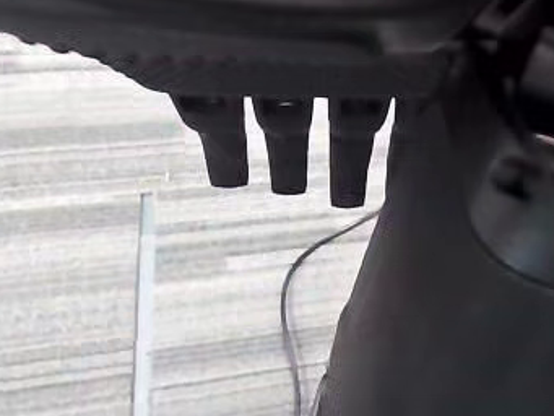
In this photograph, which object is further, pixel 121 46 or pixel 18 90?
pixel 18 90

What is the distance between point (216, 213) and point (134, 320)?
16.8cm

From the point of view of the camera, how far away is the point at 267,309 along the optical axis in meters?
0.598

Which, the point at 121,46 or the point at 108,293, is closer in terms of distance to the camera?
the point at 121,46

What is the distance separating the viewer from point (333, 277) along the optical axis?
622mm

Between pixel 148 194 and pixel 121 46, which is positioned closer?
pixel 121 46

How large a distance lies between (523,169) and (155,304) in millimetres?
587

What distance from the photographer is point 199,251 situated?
0.639 m

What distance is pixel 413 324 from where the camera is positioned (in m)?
0.075

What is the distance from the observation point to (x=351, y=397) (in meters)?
0.095

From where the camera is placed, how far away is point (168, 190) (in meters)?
0.687

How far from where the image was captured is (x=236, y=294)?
23.88 inches

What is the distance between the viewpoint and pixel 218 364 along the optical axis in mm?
564

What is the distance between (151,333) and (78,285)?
0.110 meters

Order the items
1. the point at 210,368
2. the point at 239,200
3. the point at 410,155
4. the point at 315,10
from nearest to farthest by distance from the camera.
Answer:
the point at 315,10, the point at 410,155, the point at 210,368, the point at 239,200

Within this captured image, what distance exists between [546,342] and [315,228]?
1.971 feet

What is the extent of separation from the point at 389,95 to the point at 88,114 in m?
0.753

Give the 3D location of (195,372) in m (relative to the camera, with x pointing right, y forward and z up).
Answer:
(-0.089, 0.560, -0.185)

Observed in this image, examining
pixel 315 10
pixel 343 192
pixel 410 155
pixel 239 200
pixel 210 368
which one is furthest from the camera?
pixel 239 200

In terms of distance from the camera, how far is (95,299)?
1.993ft

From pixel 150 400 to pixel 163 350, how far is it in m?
0.055

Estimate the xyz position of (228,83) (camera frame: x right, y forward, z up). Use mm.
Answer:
(-7, 76, 19)

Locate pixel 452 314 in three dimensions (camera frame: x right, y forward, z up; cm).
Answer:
(2.5, 6.6, -1.5)
